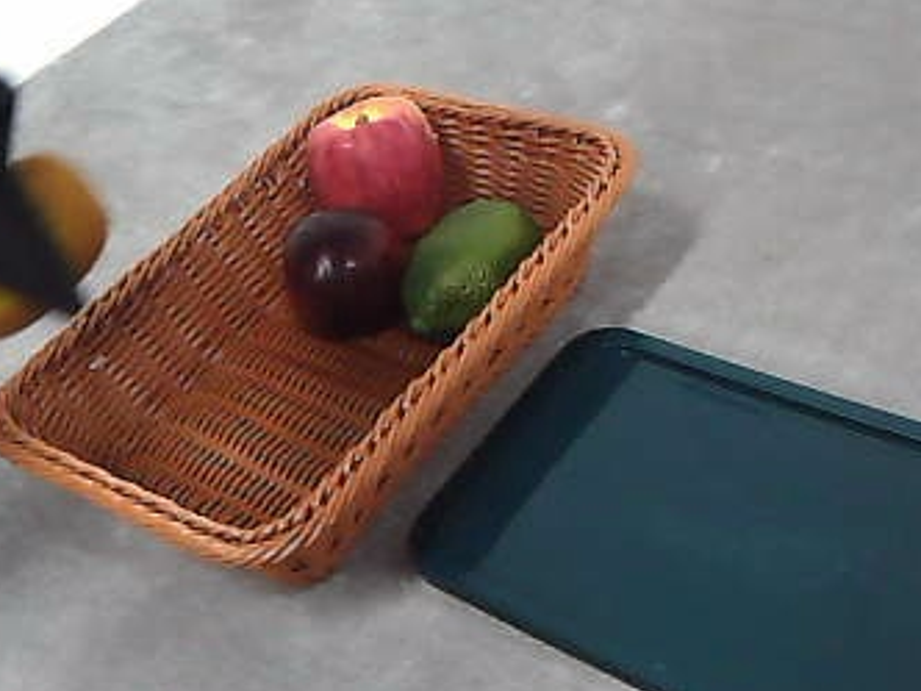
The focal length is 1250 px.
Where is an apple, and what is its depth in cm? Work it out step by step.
Pixel: (381, 165)
Opposite edges: (309, 169), (445, 169)
Apparent size = 445 - 309 = 136 px
Actual size ~ 6.8 cm
Depth = focal length * actual size / apparent size = 1250 * 6.8 / 136 = 62.5 cm
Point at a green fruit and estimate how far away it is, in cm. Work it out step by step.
Pixel: (467, 265)
Opposite edges: (407, 326), (512, 203)
Apparent size = sqrt((512 - 407)**2 + (326 - 203)**2) = 162 px
Actual size ~ 7.5 cm
Depth = focal length * actual size / apparent size = 1250 * 7.5 / 162 = 57.9 cm
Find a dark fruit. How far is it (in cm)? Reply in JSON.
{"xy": [348, 270], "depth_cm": 58.0}
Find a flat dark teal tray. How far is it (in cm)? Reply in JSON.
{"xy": [800, 567], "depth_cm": 48.8}
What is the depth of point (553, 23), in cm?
80.8
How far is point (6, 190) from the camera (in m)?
0.44
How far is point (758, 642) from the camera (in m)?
0.47
